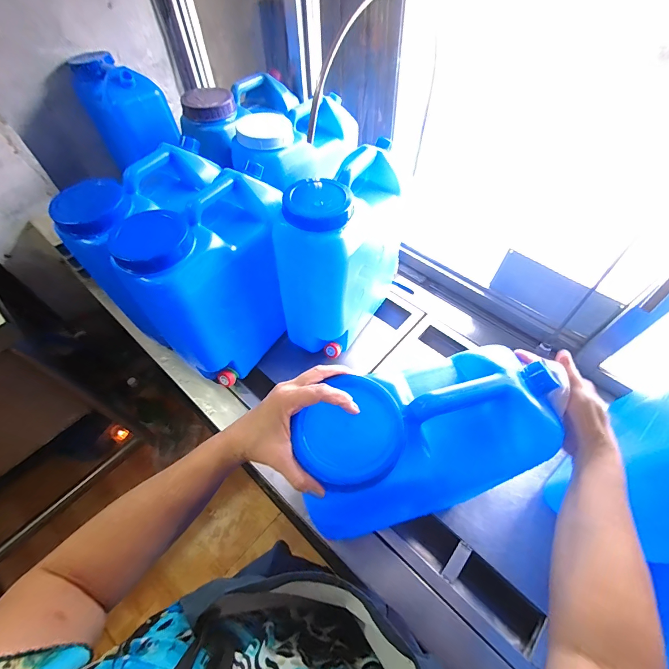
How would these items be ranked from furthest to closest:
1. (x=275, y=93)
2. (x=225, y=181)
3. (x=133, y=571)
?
(x=275, y=93), (x=225, y=181), (x=133, y=571)

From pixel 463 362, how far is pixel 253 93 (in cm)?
92.1

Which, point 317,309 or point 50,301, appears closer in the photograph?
point 317,309

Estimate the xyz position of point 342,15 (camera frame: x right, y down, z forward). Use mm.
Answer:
(27, -1067, 1138)

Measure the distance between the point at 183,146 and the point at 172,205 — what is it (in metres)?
0.127

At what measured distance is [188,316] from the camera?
1.979 ft

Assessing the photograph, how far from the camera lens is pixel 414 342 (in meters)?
0.934

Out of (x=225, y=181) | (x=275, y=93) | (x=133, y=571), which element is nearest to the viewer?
(x=133, y=571)

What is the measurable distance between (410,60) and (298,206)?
94.4cm

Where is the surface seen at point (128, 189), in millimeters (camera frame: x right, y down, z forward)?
(-391, -276, 646)

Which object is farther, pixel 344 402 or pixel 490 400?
pixel 490 400

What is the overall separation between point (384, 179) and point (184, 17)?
108.0 centimetres

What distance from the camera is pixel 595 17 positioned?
81.8 centimetres

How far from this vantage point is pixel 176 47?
122.2cm

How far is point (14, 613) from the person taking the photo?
0.826 ft

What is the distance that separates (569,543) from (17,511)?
6.049ft

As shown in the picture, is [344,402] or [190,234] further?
[190,234]

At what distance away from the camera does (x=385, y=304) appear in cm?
100.1

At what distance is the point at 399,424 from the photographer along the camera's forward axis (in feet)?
1.162

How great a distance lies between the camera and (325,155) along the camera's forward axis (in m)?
0.866

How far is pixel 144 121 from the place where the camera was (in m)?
0.986

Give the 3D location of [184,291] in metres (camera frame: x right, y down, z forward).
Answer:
(-0.249, -0.071, 0.562)

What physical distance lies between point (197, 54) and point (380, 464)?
1.566 meters
